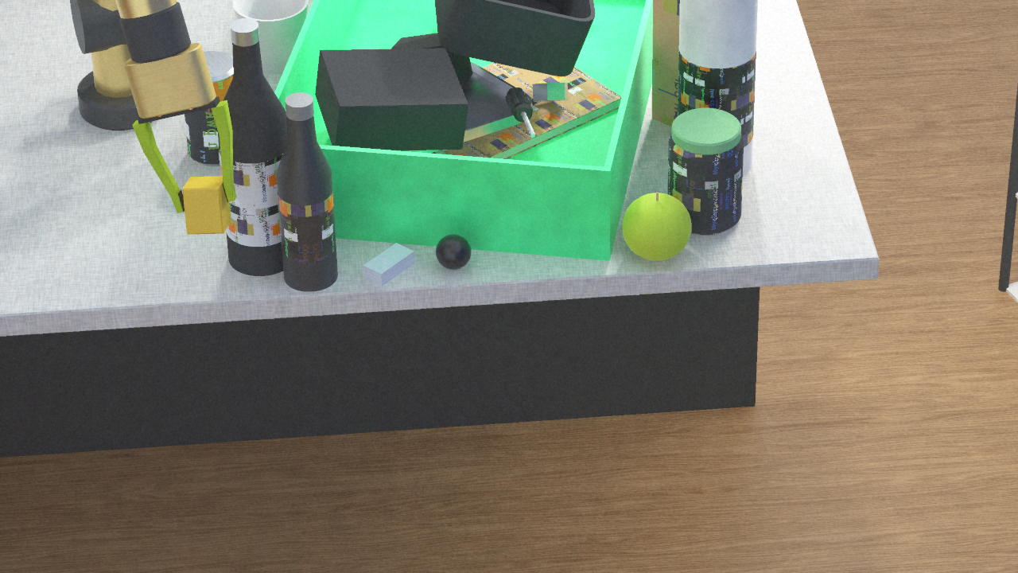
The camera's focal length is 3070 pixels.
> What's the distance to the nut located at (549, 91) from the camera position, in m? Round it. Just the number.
3.6
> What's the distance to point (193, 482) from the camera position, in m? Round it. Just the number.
4.4
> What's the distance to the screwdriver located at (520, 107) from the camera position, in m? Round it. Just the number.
3.5
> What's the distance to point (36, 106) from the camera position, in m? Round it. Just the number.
3.7
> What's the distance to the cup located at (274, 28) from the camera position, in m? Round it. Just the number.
3.7
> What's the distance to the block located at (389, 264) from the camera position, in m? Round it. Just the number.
3.4
